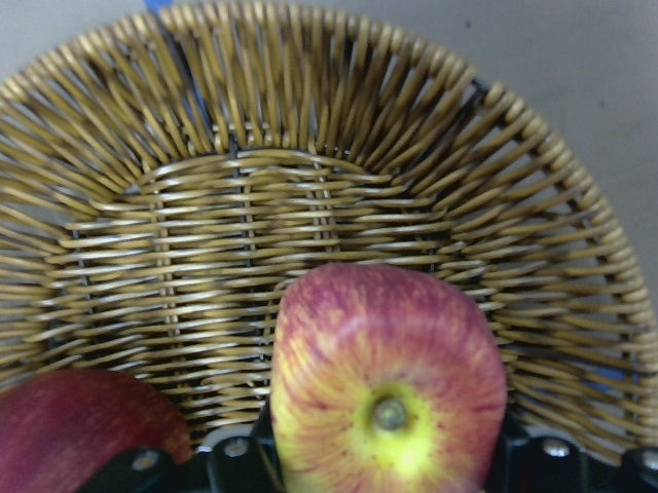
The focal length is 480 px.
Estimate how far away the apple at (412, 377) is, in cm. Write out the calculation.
Actual span ~ 5.7 cm
Endpoints: (271, 377), (505, 377)
Span in the image = 505 - 271 = 234 px
Depth = focal length * actual span / span in the image = 480 * 5.7 / 234 = 11.7 cm
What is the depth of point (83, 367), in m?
0.200
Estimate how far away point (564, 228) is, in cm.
15.7
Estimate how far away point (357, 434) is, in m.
0.112
